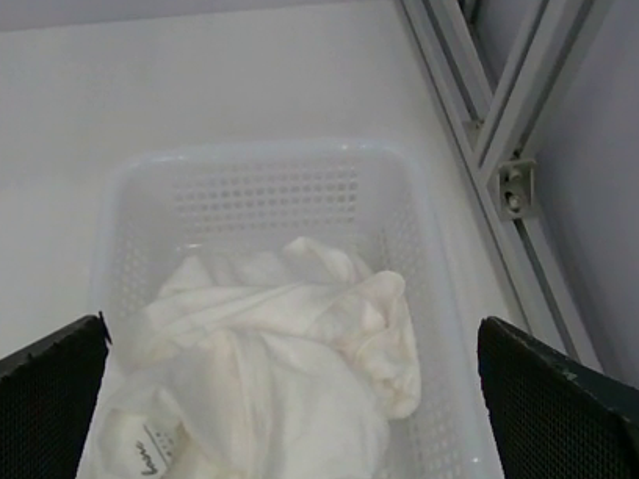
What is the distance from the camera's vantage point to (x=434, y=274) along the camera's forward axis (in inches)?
18.16

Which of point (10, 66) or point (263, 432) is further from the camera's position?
point (10, 66)

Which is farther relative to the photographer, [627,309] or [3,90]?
[3,90]

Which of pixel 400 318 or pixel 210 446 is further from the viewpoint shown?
pixel 400 318

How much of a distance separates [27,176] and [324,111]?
32.6 cm

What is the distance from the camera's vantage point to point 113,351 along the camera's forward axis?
17.90 inches

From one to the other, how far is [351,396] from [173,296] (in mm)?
160

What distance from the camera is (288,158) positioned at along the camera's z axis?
525 mm

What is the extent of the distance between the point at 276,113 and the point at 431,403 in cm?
37.0

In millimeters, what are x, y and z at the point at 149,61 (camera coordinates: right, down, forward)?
(-201, -210, 720)

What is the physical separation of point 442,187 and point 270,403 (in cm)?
31.7

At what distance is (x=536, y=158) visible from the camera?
0.60m

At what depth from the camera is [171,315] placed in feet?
1.54

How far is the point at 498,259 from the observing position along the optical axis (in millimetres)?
581

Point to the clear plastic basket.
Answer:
[256, 162]

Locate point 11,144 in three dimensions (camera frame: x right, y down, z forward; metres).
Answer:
(-0.334, -0.103, 0.652)

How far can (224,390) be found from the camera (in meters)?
0.42

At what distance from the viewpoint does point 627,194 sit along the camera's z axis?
485 mm
